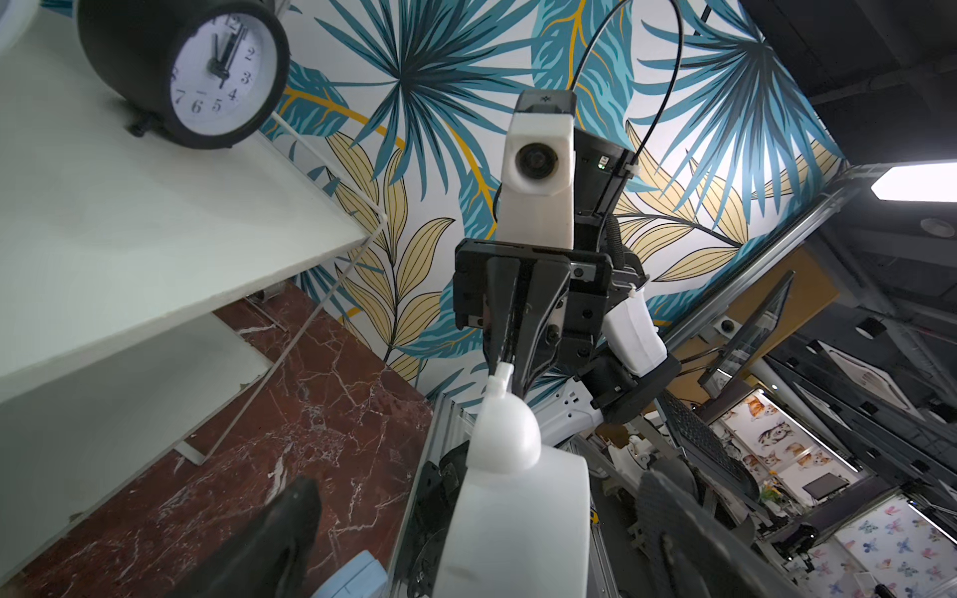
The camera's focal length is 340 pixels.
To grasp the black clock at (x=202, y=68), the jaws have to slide left.
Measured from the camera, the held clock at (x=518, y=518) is four inches away.
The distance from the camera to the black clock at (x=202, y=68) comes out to seven inches.
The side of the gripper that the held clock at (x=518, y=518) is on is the right.
